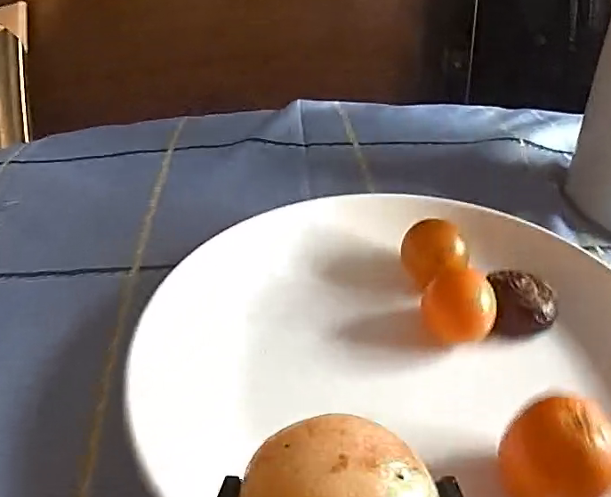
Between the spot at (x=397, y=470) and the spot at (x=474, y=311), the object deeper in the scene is the spot at (x=474, y=311).
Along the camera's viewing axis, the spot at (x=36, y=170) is 43.8 cm out.
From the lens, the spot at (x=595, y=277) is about 27.6 cm away.
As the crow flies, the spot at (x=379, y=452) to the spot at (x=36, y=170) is 43.7 cm.
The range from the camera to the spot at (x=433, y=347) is 25.7 cm.
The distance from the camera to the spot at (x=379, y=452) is 9.9 cm.
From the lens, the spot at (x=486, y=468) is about 19.9 cm away.
